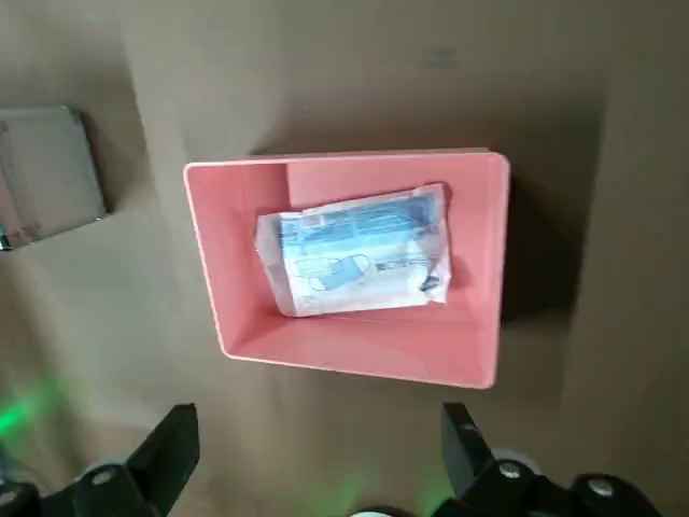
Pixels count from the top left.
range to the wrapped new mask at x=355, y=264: 50.5 cm
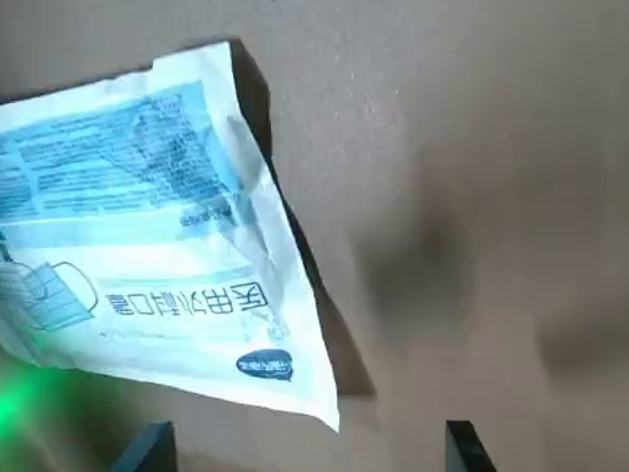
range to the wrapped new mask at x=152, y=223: 19.0 cm
